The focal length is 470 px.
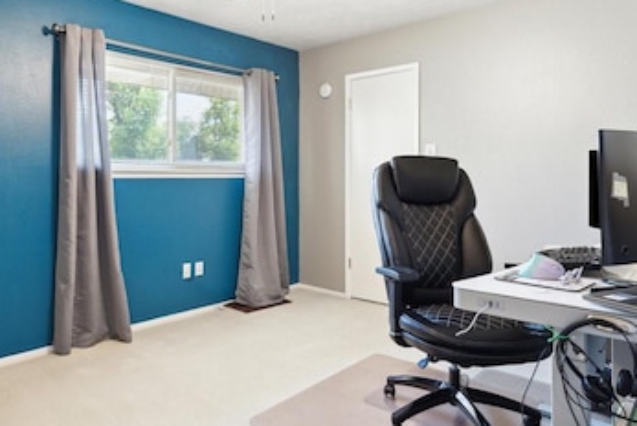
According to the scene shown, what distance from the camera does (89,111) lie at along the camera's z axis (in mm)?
2830

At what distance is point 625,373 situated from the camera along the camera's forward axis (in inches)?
63.7

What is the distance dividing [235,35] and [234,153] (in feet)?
3.44

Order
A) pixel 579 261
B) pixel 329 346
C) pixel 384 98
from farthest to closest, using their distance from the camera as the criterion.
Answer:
pixel 384 98, pixel 329 346, pixel 579 261

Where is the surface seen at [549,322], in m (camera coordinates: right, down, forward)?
(0.62, 0.29, 1.47)

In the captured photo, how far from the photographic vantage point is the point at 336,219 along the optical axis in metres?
4.58

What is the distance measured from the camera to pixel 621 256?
1.47m

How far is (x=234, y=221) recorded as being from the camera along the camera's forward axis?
409cm

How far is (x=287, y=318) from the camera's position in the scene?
3.80 m

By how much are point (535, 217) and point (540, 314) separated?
227 centimetres

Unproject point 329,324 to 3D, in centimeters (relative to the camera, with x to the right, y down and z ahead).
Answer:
(4, 83, 371)

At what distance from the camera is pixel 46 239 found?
2772mm

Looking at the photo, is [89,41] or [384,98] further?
[384,98]

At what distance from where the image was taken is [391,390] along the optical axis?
8.20 feet

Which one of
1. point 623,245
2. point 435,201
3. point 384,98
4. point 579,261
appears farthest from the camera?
point 384,98

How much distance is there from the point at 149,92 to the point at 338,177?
6.39ft

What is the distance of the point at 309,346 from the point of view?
3215 mm

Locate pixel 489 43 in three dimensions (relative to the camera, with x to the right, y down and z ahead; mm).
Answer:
(1213, -1267, 3647)

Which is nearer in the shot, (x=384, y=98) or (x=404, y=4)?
(x=404, y=4)

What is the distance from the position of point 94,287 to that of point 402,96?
2867 mm

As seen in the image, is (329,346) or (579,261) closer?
(579,261)

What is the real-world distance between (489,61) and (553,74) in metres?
0.43

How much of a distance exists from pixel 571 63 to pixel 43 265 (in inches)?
145
